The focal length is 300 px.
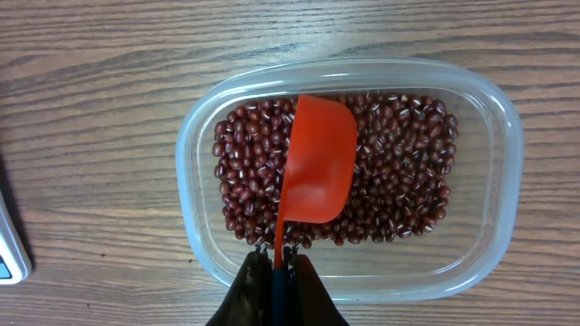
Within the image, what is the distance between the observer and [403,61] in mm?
182

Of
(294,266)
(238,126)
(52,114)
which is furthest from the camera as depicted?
(52,114)

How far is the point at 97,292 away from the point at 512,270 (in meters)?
0.341

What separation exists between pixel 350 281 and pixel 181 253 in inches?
5.41

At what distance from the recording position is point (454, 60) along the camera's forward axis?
186mm

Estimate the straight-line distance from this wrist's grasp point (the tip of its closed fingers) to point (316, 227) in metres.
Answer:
0.092

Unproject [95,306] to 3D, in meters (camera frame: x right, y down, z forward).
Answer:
(-0.172, 0.130, 0.261)

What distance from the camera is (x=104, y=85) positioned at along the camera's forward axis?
0.687ft

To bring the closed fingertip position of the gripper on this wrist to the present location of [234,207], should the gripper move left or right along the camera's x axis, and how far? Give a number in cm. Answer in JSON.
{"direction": "left", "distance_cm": 3.1}

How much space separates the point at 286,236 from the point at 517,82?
0.177 meters

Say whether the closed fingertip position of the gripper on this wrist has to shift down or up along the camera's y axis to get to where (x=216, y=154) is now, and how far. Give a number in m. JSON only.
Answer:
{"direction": "up", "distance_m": 0.039}

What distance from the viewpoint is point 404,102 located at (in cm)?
16.2

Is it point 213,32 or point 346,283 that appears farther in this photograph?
point 346,283

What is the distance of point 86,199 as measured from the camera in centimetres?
23.4

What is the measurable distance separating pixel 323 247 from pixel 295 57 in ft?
0.462

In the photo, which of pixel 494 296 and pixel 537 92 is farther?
pixel 494 296

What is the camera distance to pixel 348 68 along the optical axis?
0.595 ft

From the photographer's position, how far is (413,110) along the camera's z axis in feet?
0.530

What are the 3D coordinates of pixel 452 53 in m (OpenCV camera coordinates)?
(0.105, -0.068, 0.185)

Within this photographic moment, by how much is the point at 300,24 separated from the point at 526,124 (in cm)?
16.3

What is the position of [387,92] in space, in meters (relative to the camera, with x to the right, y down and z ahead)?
(0.056, -0.038, 0.163)

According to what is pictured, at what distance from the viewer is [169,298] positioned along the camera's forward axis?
0.252 metres

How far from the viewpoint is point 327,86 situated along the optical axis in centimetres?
16.9

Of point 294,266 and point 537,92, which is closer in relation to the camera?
point 294,266

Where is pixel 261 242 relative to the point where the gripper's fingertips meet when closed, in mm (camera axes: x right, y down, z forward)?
(-16, 15, 86)

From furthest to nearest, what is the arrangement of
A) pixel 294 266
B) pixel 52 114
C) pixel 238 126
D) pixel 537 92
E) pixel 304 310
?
pixel 52 114, pixel 537 92, pixel 238 126, pixel 294 266, pixel 304 310

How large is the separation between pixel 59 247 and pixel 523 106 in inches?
14.54
